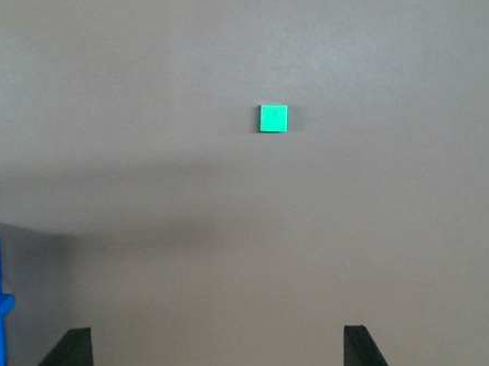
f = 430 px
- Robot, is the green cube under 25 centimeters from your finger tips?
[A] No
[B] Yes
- [A]
